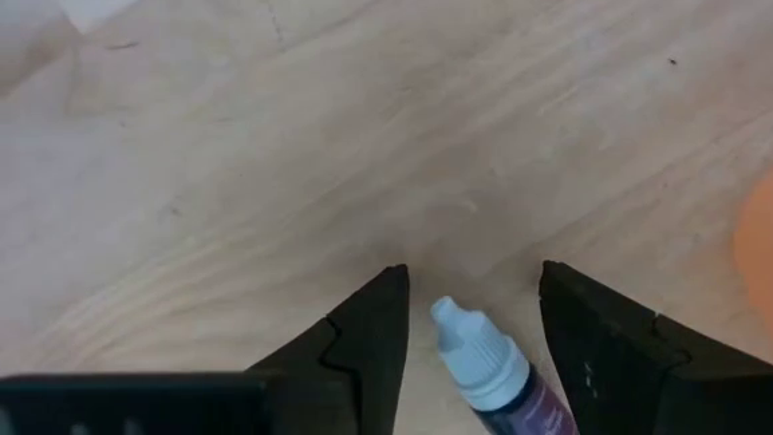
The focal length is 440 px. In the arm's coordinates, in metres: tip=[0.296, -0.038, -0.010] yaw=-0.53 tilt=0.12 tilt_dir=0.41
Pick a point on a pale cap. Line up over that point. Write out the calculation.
Pale cap: at (466, 339)
Spot straight below the gripper: (469, 269)
Gap right in the picture ≈ -0.002 m
Gap up in the picture ≈ -0.010 m
Picture right, in the arm's axes = (cos(yaw), sin(yaw)) = (cos(-0.53), sin(-0.53)) = (0.863, -0.506)
Picture up, in the arm's axes = (-sin(yaw), cos(yaw)) = (0.506, 0.863)
Move = gap right × picture right + gap up × picture up = -0.002 × (0.863, -0.506) + (-0.010) × (0.506, 0.863) = (-0.007, -0.008) m
New position = tip + move = (0.296, -0.038) + (-0.007, -0.008) = (0.289, -0.046) m
Length of the move = √((-0.007)² + (-0.008)²) = 0.011 m
Lined up before the move (within 0.02 m)? 0.011 < 0.02, so yes
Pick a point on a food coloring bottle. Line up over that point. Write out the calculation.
Food coloring bottle: at (497, 380)
Spot straight below the gripper: (469, 269)
Gap right in the picture ≈ 0.004 m
Gap up in the picture ≈ -0.019 m
Picture right, in the arm's axes = (cos(yaw), sin(yaw)) = (cos(-0.53), sin(-0.53)) = (0.863, -0.506)
Picture up, in the arm's axes = (-sin(yaw), cos(yaw)) = (0.506, 0.863)
Move = gap right × picture right + gap up × picture up = 0.004 × (0.863, -0.506) + (-0.019) × (0.506, 0.863) = (-0.006, -0.018) m
New position = tip + move = (0.296, -0.038) + (-0.006, -0.018) = (0.290, -0.056) m
Length of the move = √((-0.006)² + (-0.018)²) = 0.019 m
Lined up before the move (within 0.02 m)? 0.019 < 0.02, so yes
